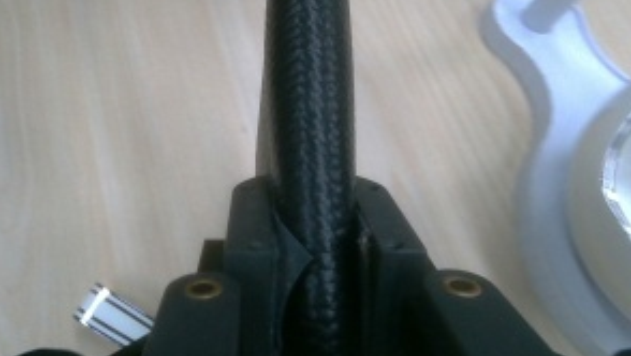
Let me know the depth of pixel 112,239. around 21.8 centimetres
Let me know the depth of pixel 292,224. around 9.1 centimetres
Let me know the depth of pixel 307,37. around 9.6 centimetres
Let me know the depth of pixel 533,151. around 27.0 centimetres
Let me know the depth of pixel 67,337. around 19.8 centimetres
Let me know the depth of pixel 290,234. around 9.0 centimetres
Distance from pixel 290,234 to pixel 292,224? around 0.2 centimetres
